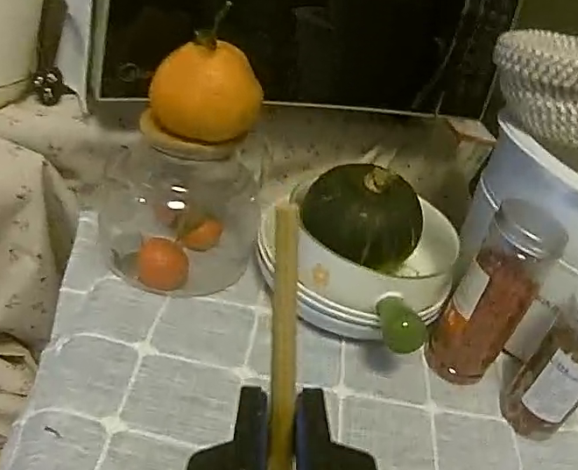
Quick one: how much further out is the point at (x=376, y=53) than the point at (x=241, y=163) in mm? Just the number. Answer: 86
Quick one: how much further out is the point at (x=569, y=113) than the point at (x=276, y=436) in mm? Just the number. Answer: 265
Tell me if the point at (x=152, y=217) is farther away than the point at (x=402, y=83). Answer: no
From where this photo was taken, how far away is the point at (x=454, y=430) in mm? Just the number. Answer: 369
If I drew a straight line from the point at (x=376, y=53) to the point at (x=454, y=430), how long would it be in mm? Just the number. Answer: 357
